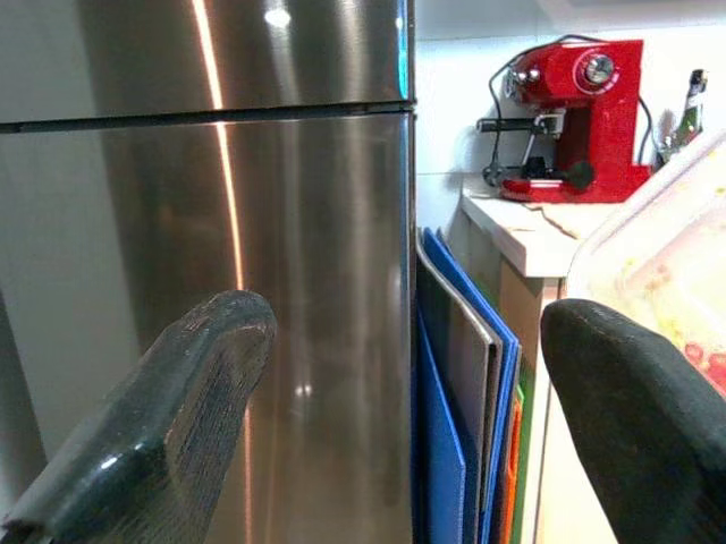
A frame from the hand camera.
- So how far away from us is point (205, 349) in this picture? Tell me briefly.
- Roughly 71 millimetres.
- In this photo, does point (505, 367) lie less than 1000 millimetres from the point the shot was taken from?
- yep
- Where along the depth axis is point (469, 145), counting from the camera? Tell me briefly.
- Looks like 1064 millimetres.
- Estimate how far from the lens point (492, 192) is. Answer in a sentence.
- It's 1016 millimetres away.
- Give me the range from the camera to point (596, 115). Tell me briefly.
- Maybe 838 millimetres.
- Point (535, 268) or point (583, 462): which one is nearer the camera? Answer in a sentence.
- Point (583, 462) is closest.
